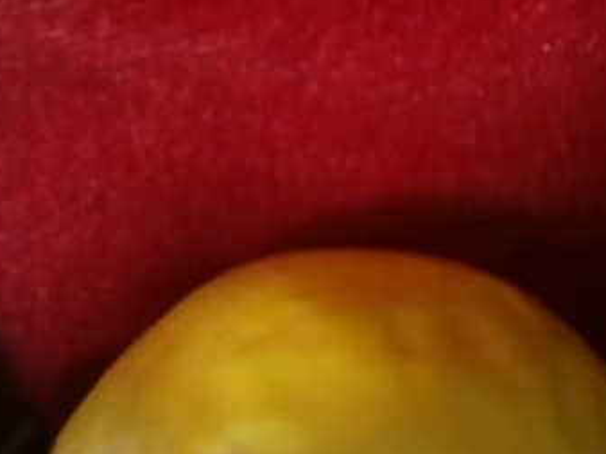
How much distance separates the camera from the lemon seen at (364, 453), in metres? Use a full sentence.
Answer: The lemon seen at (364, 453) appears at a camera distance of 0.082 metres.
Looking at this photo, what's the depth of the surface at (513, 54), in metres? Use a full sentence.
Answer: The depth of the surface at (513, 54) is 0.110 metres.
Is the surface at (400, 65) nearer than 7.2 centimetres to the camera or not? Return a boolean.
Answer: False
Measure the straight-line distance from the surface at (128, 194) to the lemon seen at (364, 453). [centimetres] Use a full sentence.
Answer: Taking depth into account, the surface at (128, 194) and the lemon seen at (364, 453) are 4.7 centimetres apart.
